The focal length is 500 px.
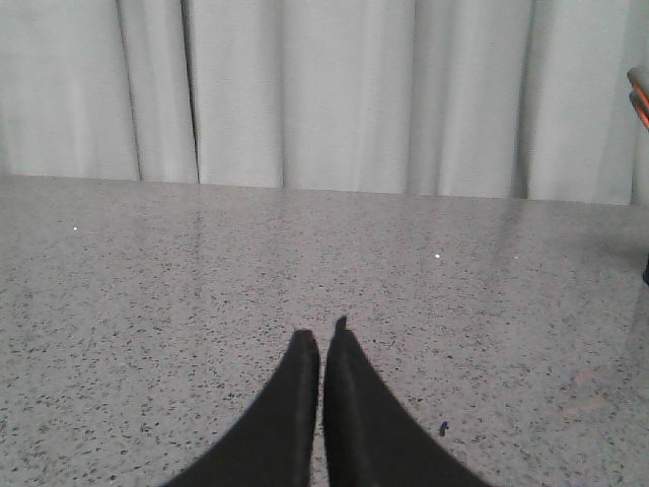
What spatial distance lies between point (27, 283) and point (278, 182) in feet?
1.06

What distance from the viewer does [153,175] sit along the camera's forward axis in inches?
25.07

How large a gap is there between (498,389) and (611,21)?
18.70 inches

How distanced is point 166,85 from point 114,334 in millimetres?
373

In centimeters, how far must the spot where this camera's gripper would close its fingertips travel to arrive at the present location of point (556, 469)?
16.3

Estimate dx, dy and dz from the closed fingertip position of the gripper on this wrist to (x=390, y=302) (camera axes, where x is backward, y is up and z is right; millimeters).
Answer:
(-240, -24, 47)

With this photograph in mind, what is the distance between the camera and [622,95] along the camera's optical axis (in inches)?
23.13

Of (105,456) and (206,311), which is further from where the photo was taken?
(206,311)

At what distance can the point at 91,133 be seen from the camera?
613 millimetres

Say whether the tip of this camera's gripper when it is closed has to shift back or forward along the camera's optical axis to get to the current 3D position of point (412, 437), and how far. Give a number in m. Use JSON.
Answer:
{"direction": "back", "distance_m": 0.044}

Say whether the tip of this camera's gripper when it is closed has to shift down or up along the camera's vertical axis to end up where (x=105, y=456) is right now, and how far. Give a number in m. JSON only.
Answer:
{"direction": "down", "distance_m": 0.068}

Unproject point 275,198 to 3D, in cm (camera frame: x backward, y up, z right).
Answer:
(-58.1, 2.9, -5.8)

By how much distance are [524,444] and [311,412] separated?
7.67 inches

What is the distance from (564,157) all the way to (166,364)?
0.54m

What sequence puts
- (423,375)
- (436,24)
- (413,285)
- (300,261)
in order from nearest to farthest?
(423,375)
(413,285)
(300,261)
(436,24)

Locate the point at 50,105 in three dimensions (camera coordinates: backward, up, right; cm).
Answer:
(-60.6, 14.2, -33.0)

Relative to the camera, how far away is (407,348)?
0.997 feet

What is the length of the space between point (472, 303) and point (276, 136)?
347mm

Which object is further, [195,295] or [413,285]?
[413,285]

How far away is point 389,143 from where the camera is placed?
0.60 m

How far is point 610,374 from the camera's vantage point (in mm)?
289

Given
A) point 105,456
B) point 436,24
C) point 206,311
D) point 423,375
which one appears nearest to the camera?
point 105,456

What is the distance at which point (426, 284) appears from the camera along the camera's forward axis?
0.39 metres

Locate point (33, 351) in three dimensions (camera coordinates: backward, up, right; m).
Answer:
(-0.287, -0.073, -0.166)

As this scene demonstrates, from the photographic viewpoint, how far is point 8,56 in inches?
23.28

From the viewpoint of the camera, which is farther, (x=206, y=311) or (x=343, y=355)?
(x=206, y=311)

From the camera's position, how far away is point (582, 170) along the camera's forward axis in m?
0.62
